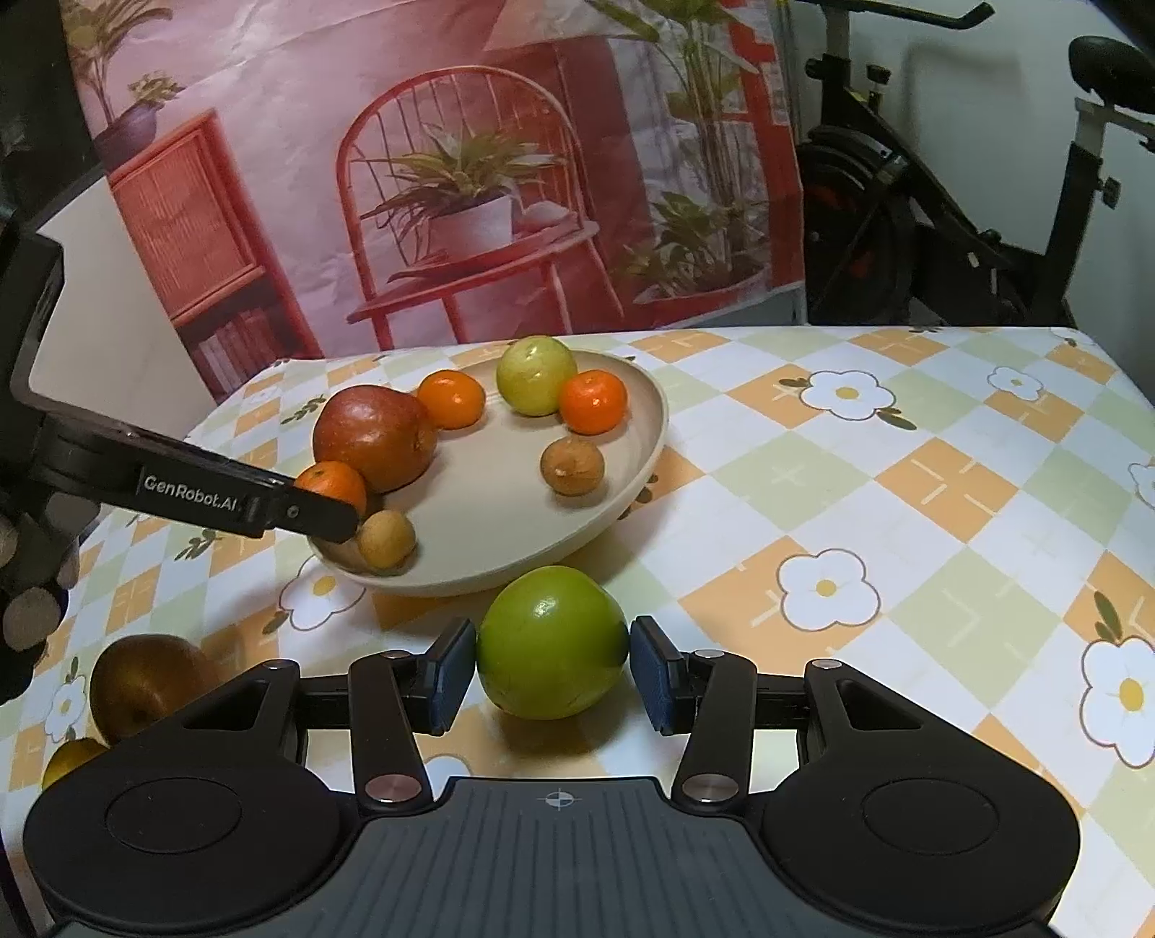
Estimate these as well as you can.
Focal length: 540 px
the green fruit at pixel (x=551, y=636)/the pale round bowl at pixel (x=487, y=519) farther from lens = pale round bowl
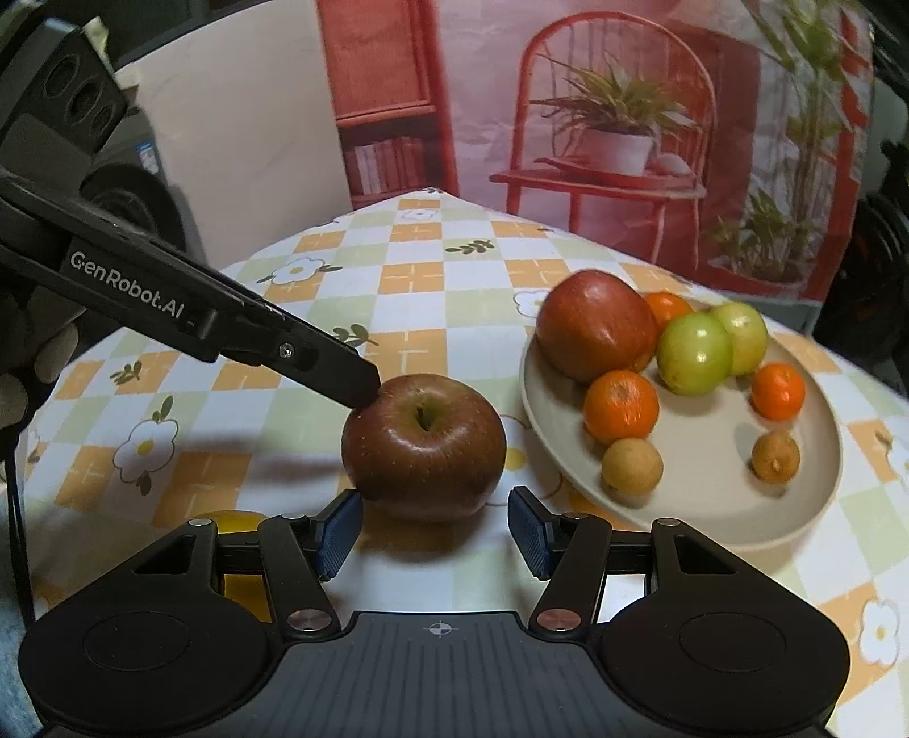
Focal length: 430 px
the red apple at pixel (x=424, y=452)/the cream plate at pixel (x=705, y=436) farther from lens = cream plate
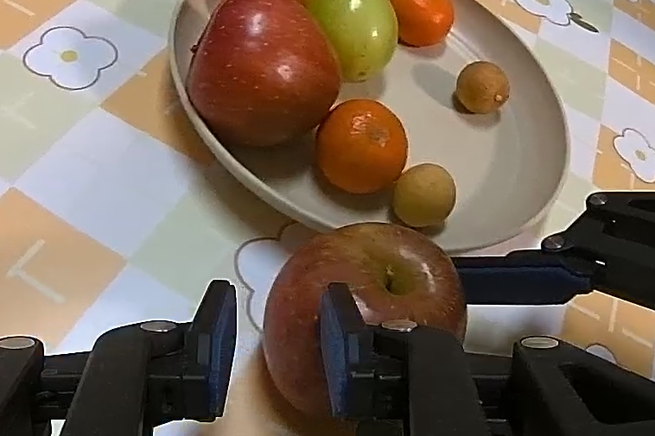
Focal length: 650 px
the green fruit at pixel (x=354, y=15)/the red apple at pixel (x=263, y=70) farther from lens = green fruit
